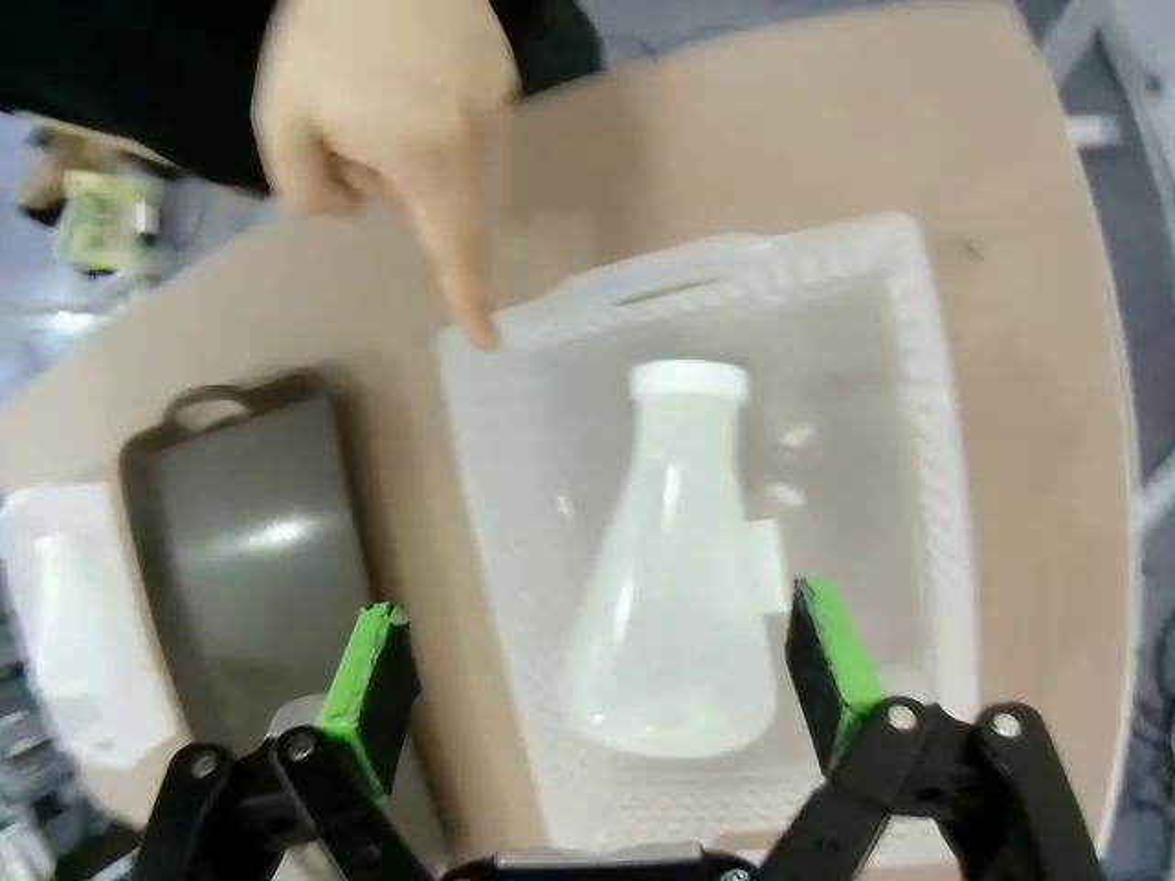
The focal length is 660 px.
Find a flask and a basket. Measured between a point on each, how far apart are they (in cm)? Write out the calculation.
Flask: at (674, 588), depth ≈ 27.3 cm
Basket: at (854, 496), depth ≈ 31.1 cm
Gap in the image plane ≈ 10.2 cm
Depth gap = 31.1 - 27.3 = 3.8 cm
Straight-line distance = √(gap in the image plane² + depth gap²) = √(10.2² + 3.8²) = 10.9 cm
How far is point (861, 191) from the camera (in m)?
0.293
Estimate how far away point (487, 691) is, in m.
0.402
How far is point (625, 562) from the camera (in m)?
0.281
